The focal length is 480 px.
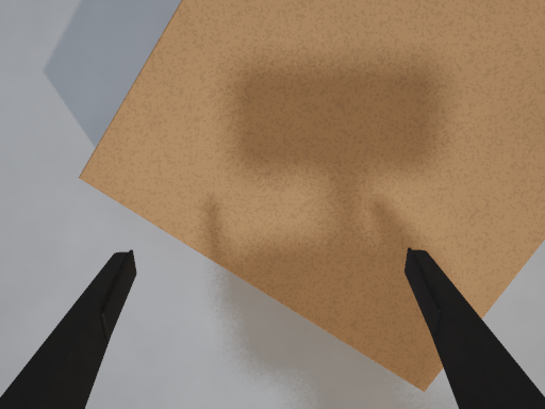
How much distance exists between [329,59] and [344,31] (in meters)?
0.013

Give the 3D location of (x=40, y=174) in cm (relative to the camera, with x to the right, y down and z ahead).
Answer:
(-12.8, -1.7, 26.3)

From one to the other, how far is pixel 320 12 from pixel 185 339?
19.3cm

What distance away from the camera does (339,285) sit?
23.1cm

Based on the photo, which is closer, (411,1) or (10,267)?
(411,1)

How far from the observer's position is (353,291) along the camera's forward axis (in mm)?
231

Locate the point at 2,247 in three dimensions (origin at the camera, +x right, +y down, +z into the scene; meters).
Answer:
(-0.153, 0.024, 0.271)

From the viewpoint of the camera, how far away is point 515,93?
0.213m

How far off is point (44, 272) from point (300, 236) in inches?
6.05

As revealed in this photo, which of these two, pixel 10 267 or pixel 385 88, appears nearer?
pixel 385 88

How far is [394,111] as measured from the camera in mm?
215

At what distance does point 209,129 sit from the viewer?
0.217 meters

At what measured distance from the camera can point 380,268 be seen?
22.9cm

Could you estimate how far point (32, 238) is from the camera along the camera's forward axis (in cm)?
27.0

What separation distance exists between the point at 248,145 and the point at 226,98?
0.023m

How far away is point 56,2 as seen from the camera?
24.6 cm

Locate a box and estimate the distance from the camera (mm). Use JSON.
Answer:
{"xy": [343, 153], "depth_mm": 219}
